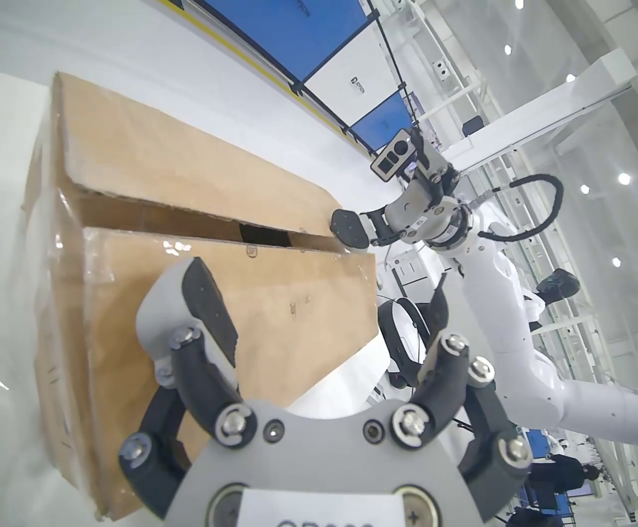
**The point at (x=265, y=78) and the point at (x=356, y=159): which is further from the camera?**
The point at (x=356, y=159)

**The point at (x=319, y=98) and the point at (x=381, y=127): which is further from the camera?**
The point at (x=381, y=127)

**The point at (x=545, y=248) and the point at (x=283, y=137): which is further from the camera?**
The point at (x=545, y=248)

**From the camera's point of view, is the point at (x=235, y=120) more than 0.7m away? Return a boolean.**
True

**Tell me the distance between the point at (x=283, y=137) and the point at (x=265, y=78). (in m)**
Approximately 0.76m

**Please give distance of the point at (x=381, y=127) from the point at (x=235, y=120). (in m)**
Approximately 3.48m

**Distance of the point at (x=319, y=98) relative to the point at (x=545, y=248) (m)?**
Approximately 6.48m

